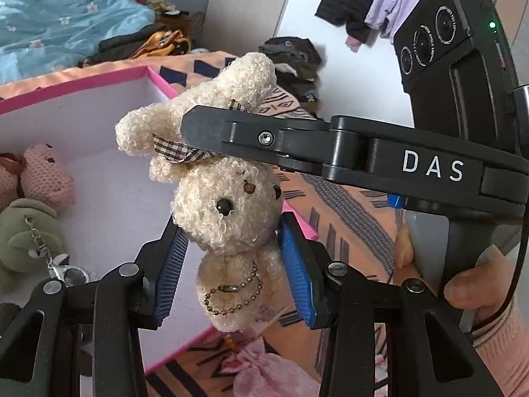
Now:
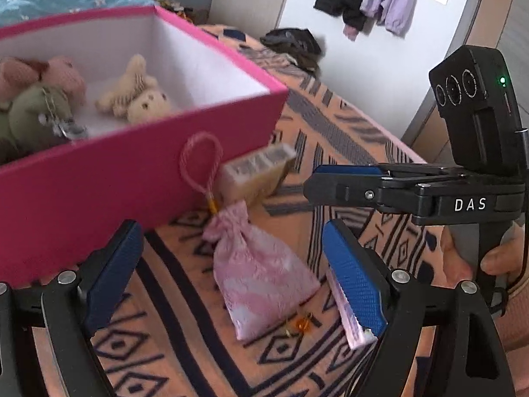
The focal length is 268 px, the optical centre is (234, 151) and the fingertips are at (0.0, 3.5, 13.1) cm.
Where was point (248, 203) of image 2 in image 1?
[264, 334]
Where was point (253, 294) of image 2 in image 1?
out of view
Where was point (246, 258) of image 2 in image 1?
[265, 392]
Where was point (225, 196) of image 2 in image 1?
[242, 335]
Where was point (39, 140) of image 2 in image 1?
[34, 267]
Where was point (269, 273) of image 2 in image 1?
out of view
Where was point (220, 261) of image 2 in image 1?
[240, 393]
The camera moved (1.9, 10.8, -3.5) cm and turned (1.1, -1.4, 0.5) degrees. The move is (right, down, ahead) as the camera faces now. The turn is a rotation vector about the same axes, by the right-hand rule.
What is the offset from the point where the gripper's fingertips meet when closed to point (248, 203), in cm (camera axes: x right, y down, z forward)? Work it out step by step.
Match in image 1: (264, 334)
Lens distortion: too large to triangulate
Estimated depth ≈ 22.4 cm
Right of the camera = (x − centre x) × depth / focal length = (248 − 234) × 22.4 / 268 = 1.2 cm
Down from the camera = (y − centre y) × depth / focal length = (203 − 151) × 22.4 / 268 = 4.3 cm
From the fingertips = (right, down, depth) − fingertips = (1.2, 4.3, 22.4) − (0.0, 3.5, 13.1) = (1.2, 0.8, 9.3) cm
Between the fingers? no
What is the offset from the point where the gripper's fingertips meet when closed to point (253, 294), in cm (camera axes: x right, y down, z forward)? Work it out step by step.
Match in image 1: out of view, so can't triangulate
Estimated depth ≈ 15.3 cm
Right of the camera ≈ 1.3 cm
Down from the camera ≈ 9.1 cm
From the fingertips = (right, down, depth) − fingertips = (1.3, 9.1, 15.3) − (0.0, 3.5, 13.1) = (1.3, 5.6, 2.2) cm
Between the fingers? no
